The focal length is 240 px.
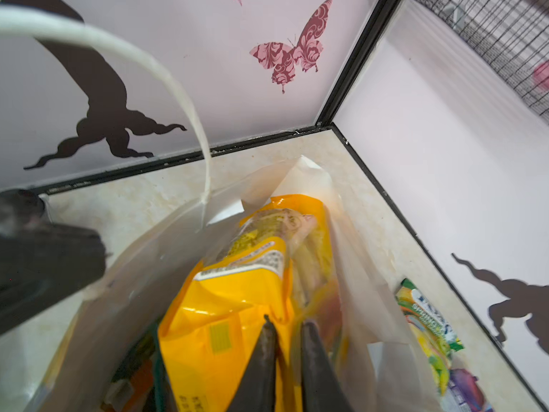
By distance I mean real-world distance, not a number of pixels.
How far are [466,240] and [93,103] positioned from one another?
2.421 ft

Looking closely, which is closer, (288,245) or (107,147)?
(288,245)

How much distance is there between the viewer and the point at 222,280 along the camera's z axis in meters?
0.105

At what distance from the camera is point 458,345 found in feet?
1.387

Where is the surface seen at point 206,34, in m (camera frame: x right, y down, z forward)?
(-0.106, -0.251, 0.371)

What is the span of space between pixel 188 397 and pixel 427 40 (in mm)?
621

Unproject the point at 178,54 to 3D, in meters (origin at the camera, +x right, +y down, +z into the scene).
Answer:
(-0.149, -0.223, 0.376)

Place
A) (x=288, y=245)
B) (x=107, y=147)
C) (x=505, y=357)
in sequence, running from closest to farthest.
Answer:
1. (x=288, y=245)
2. (x=107, y=147)
3. (x=505, y=357)

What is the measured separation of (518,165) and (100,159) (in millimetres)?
758

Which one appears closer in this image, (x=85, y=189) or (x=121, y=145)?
(x=85, y=189)

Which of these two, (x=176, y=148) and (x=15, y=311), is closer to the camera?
(x=15, y=311)

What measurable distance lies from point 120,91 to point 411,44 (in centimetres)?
55.7

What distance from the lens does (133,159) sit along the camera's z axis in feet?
1.633

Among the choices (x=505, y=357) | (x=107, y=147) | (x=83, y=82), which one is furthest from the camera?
(x=505, y=357)

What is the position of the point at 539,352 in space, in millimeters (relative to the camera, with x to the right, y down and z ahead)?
(523, 270, 455)

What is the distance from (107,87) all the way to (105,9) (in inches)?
4.14

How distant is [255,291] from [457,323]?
1.861 ft

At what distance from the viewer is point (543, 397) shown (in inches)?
18.38

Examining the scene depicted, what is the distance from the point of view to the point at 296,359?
82 millimetres

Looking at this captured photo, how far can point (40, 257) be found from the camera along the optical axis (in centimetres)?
7.6

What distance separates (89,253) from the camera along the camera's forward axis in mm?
88

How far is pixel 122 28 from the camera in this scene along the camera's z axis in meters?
0.317

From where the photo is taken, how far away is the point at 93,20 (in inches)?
11.68
